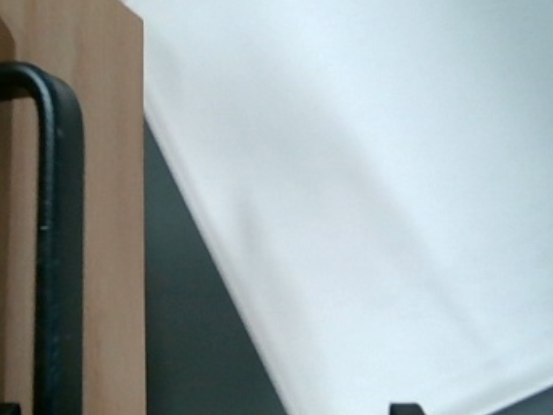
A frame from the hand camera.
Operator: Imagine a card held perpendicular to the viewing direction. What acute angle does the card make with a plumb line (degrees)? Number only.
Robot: 72
